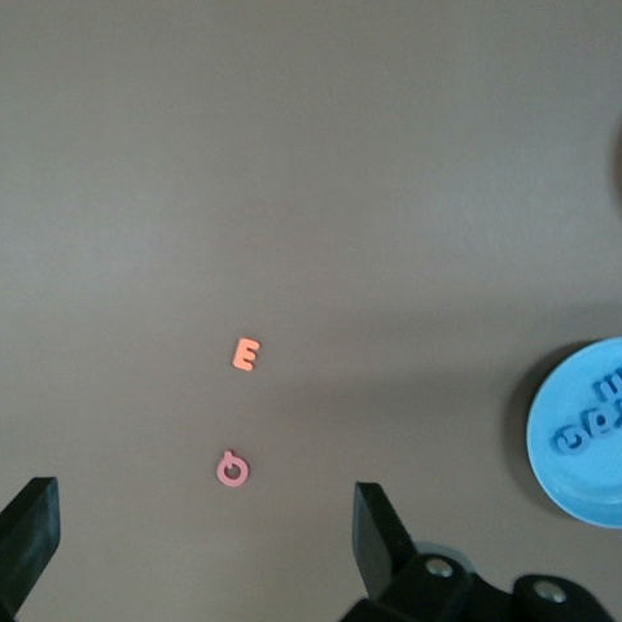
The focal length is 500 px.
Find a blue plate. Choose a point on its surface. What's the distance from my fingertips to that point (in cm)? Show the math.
Where the fingertips would meet: pixel (207, 506), depth ~ 16.4 cm
Blue plate: pixel (590, 408), depth ~ 52.5 cm
Ahead = object depth - fingertip depth = 52.5 - 16.4 = 36.1 cm
Right of the fingertips ~ 38.2 cm
Down from the fingertips ~ 3.5 cm
Distance = sqrt(ahead**2 + right**2 + down**2) = sqrt(36.1**2 + 38.2**2 + 3.5**2) = 52.7 cm
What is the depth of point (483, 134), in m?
0.510
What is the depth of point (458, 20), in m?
0.502
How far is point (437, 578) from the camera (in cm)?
10.1
